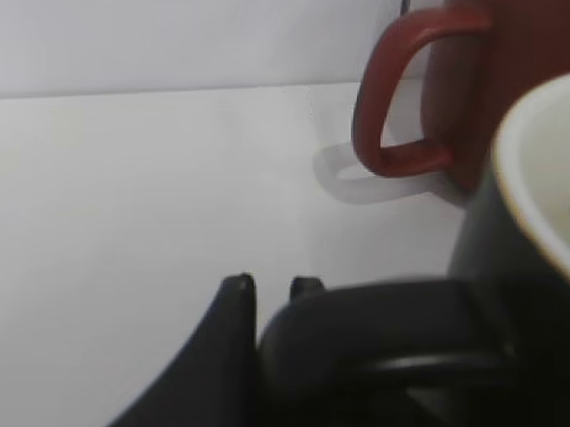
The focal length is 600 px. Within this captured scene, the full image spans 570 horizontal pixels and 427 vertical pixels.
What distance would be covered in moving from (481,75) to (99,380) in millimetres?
143

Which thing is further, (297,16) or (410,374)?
(297,16)

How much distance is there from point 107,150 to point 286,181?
0.249 ft

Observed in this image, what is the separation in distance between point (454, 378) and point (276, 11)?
228 mm

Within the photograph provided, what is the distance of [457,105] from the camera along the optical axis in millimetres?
203

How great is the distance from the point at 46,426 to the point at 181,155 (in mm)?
121

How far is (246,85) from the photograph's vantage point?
0.296 meters

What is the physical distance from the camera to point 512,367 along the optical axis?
8.1cm

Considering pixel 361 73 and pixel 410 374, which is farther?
pixel 361 73

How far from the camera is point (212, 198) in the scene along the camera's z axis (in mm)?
219

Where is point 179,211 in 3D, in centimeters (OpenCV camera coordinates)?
(-3.7, -0.1, 21.3)

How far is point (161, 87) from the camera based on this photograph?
0.291 m

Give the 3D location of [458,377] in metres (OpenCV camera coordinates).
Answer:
(0.022, 0.020, 0.080)

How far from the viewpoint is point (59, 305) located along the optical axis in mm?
177

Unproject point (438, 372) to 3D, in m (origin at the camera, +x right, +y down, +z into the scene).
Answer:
(0.019, 0.020, 0.080)

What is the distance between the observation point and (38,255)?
0.635 feet

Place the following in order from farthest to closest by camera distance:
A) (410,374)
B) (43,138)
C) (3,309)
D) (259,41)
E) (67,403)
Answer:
(259,41)
(43,138)
(3,309)
(67,403)
(410,374)

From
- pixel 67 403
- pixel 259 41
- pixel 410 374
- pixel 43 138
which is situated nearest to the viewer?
pixel 410 374

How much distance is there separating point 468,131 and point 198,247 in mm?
97

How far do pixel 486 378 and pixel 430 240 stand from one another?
4.86 inches

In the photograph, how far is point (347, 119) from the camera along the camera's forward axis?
26.6 cm

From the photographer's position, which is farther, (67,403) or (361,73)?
(361,73)

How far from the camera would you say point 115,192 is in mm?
221
